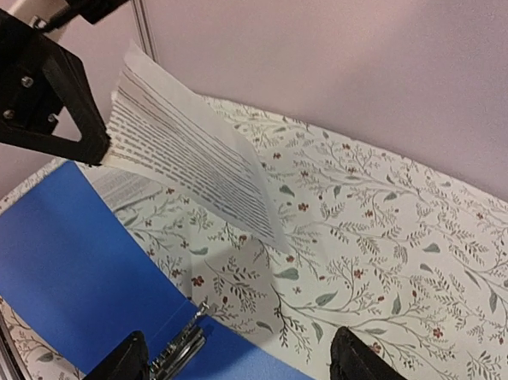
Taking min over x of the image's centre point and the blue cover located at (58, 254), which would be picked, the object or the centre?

the object

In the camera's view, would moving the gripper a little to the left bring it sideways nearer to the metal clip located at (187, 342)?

yes

